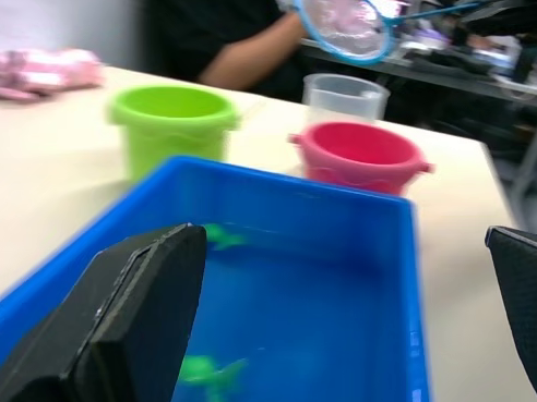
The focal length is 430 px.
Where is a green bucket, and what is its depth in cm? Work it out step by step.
Location: (167, 120)
Opposite edges: (126, 136), (235, 109)
Span in pixels = √((235 - 126)² + (136 - 109)²) = 112 px
True span ≈ 10.2 cm
Depth = focal length × true span / span in pixels = 430 × 10.2 / 112 = 39.2 cm
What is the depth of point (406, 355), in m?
0.204
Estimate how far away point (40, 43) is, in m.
0.750
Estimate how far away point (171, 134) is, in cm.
37.9
